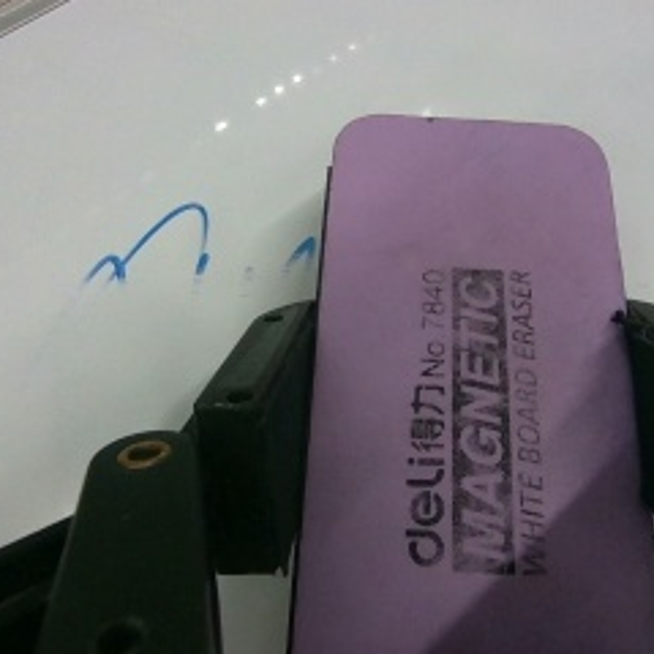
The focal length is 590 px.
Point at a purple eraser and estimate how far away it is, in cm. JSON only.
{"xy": [478, 551], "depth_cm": 7.5}
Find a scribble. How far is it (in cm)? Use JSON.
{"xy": [113, 262], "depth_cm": 13.2}
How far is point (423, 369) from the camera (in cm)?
8.4
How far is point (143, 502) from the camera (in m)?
0.057
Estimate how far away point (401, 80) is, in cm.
15.2
